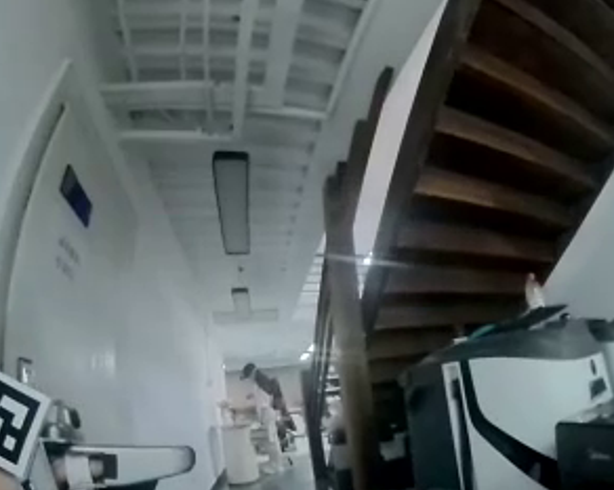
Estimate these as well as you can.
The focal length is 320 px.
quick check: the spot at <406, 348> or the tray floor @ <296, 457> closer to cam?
I can't find the tray floor in this picture.

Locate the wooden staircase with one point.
<547, 91>

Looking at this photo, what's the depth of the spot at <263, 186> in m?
Roughly 2.68 m.

